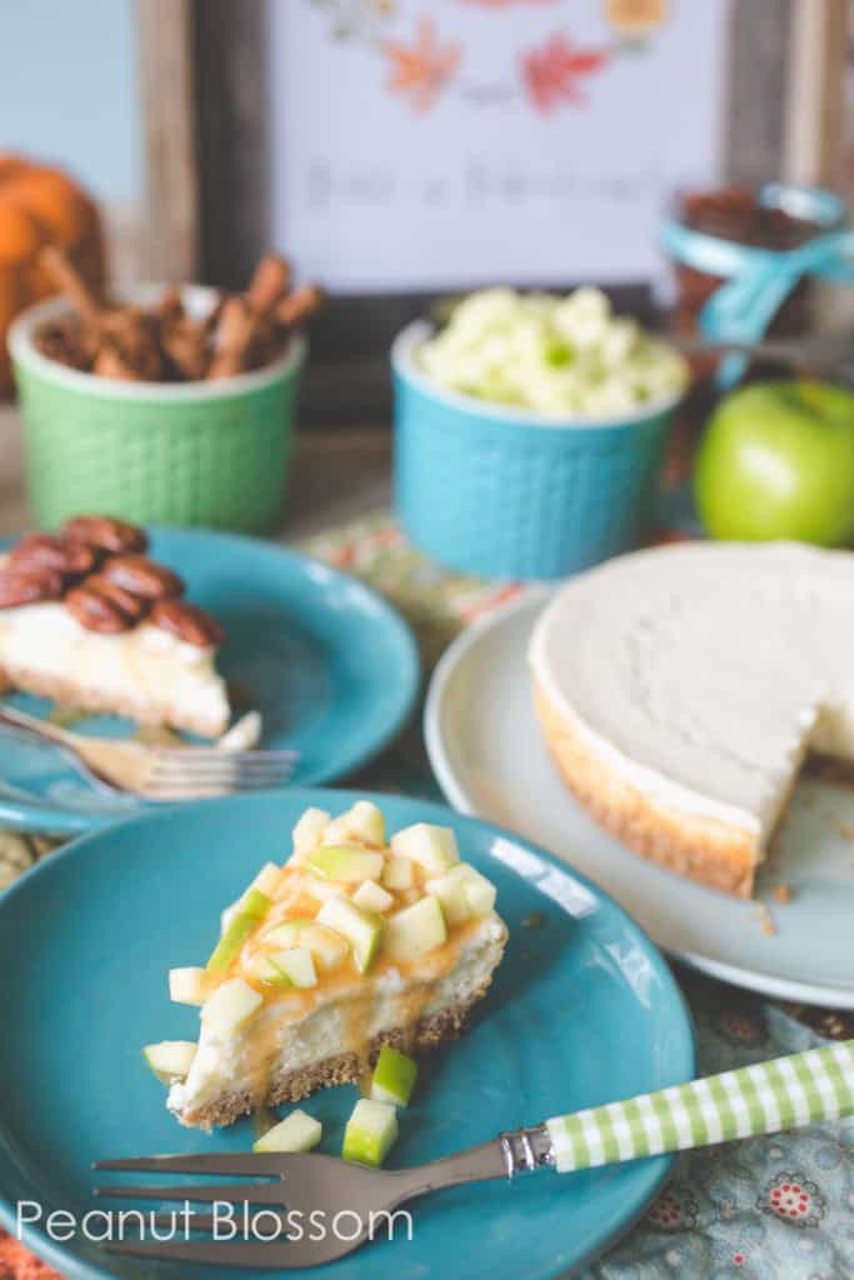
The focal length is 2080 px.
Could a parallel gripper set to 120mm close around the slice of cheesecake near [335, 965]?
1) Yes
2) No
1)
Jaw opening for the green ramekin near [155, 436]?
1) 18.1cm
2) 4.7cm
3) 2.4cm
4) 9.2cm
4)
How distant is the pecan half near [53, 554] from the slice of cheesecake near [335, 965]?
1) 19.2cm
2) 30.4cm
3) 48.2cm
1)
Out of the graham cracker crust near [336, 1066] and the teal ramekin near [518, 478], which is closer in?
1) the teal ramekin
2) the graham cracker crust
2)
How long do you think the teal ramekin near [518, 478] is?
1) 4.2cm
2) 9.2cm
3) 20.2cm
2)
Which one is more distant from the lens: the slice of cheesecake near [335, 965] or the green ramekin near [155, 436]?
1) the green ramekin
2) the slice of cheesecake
1)
